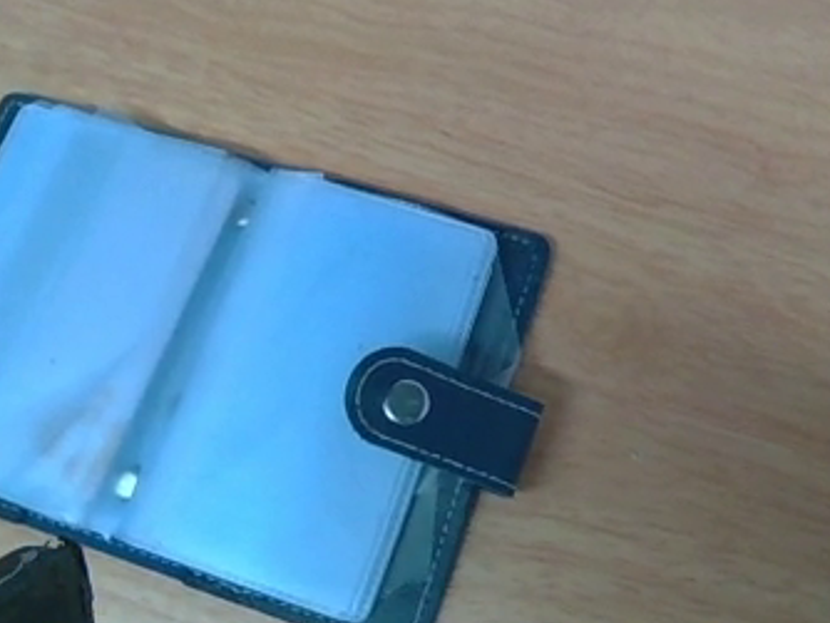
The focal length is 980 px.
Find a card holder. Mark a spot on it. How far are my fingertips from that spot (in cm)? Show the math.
Where the fingertips would meet: at (538, 602), depth ≈ 9.5 cm
Card holder: at (200, 361), depth ≈ 23.3 cm
Forward = object depth - fingertip depth = 23.3 - 9.5 = 13.8 cm
Right of the fingertips ≈ -8.0 cm
Down from the fingertips ≈ -0.9 cm
Distance = sqrt(forward^2 + right^2 + down^2) = sqrt(13.8^2 + (-8.0)^2 + (-0.9)^2) = 16.0 cm
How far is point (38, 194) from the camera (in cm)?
24.9
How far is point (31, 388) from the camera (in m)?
0.23
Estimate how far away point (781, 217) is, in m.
0.24
